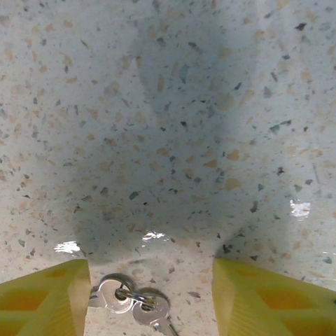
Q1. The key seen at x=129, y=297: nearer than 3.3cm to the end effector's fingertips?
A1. yes

